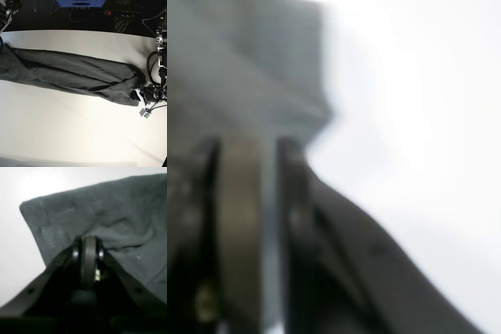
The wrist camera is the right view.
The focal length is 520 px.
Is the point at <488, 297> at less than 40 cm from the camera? Yes.
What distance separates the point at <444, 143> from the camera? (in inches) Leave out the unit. 8.9
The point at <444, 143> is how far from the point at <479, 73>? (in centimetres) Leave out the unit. 3.1
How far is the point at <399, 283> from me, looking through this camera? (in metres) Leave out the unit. 0.076
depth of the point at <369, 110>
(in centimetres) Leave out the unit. 20.5
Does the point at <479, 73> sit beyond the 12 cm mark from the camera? Yes.
